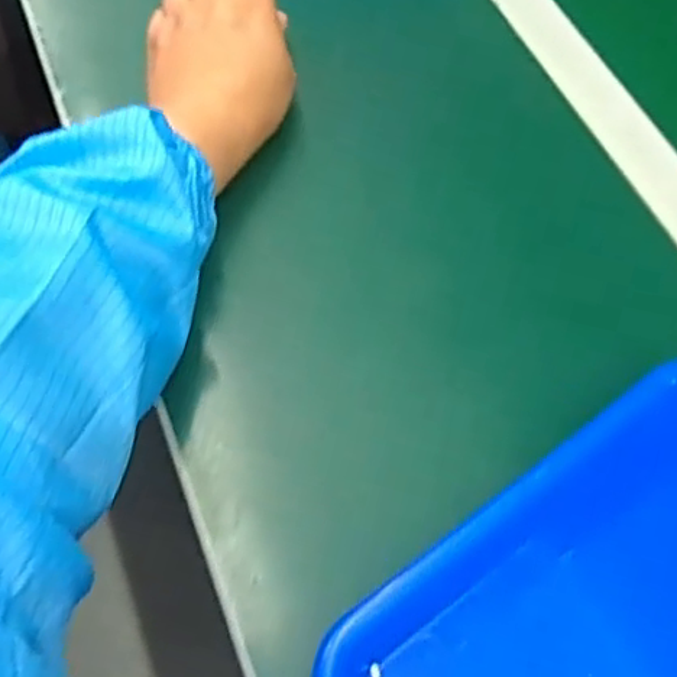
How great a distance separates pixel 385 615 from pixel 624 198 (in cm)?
27.8

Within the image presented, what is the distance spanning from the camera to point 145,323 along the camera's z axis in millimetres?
345

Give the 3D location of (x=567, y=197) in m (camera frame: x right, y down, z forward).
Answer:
(0.133, -0.082, 0.501)

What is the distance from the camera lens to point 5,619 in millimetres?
255

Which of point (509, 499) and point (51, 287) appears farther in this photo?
point (509, 499)

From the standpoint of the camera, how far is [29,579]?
275 millimetres

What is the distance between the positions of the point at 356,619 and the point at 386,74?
0.348 m

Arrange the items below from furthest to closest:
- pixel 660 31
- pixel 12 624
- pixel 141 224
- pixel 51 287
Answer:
pixel 660 31, pixel 141 224, pixel 51 287, pixel 12 624

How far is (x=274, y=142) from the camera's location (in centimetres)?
51.3

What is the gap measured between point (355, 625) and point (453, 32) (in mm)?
399

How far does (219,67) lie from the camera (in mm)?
465

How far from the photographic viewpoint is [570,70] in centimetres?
55.4

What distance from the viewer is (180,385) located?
42.0cm

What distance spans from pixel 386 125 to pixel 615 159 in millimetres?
138

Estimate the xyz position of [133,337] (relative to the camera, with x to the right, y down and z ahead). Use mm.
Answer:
(-80, -1, 339)

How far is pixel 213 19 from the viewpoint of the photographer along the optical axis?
484 mm

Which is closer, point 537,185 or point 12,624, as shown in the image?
point 12,624

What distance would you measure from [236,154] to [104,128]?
8.8cm

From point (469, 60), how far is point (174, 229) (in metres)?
0.279

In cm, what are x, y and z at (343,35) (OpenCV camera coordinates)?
(0.4, -19.8, 56.2)

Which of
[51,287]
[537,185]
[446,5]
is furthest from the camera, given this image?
[446,5]

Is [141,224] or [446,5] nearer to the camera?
[141,224]

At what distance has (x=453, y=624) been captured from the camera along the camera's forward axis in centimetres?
36.9
